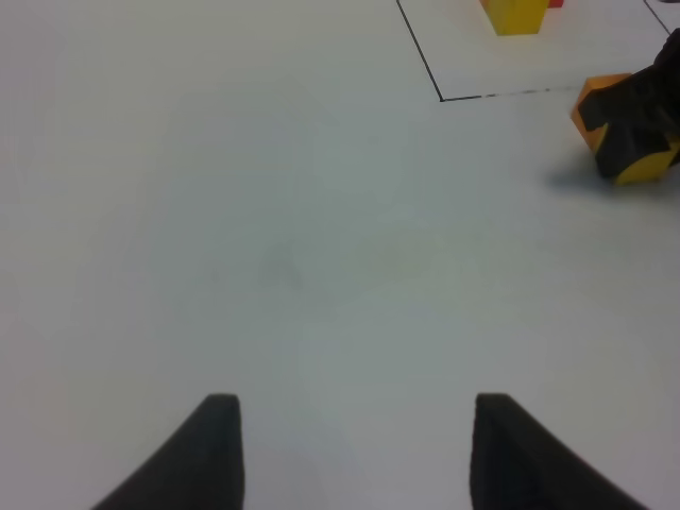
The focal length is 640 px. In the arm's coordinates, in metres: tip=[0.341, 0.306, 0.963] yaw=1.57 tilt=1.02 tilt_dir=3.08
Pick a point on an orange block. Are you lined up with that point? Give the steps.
Orange block: pixel (585, 114)
Going straight down, the gripper lands: below the image
Error right in the image ≈ 0.190 m
Error up in the image ≈ 0.304 m
Image right, in the arm's axes = (cos(yaw), sin(yaw)) = (cos(1.57), sin(1.57)) = (0.001, 1.000)
Image up, in the arm's axes = (-sin(yaw), cos(yaw)) = (-1.000, 0.001)
Move = error right × image right + error up × image up = 0.190 × (0.001, 1.000) + 0.304 × (-1.000, 0.001) = (-0.304, 0.190) m
Target = tip + move = (0.341, 0.306) + (-0.304, 0.190) = (0.037, 0.496) m
Length of the move = √((-0.304)² + 0.190²) = 0.358 m
Lined up (within 0.02 m)? 0.358 ≥ 0.02, so no
